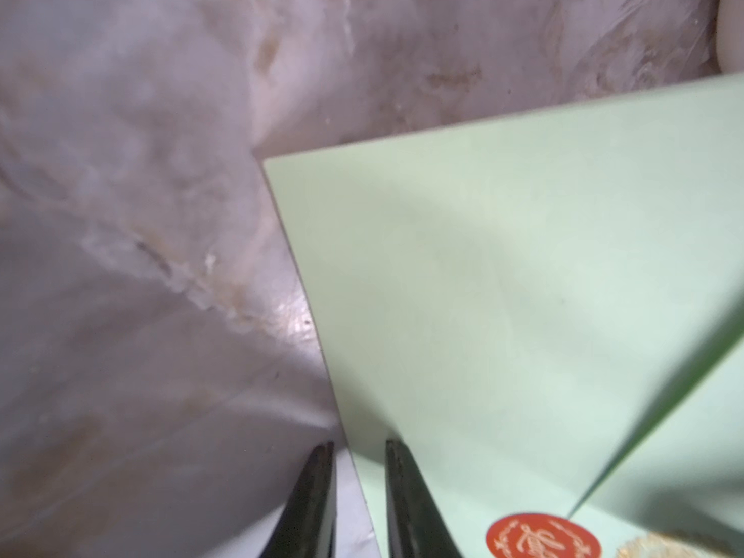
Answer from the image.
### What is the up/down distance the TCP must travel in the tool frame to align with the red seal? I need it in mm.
Down by 37 millimeters

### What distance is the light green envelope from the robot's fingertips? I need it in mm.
67 millimeters

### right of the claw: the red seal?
Yes

